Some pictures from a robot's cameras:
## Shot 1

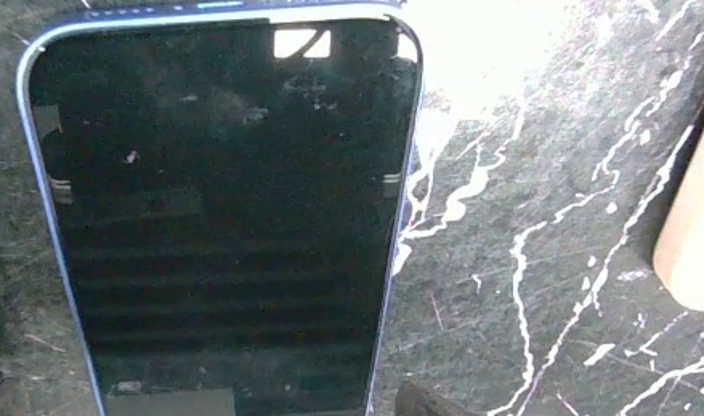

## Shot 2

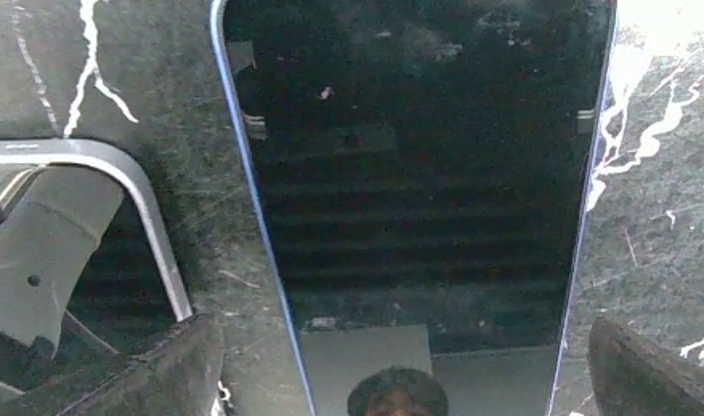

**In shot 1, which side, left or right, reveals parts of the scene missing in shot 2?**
Right

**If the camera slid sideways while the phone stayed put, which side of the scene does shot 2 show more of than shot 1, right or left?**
Left

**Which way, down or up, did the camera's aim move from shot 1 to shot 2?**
Down

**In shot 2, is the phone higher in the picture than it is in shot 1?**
Yes

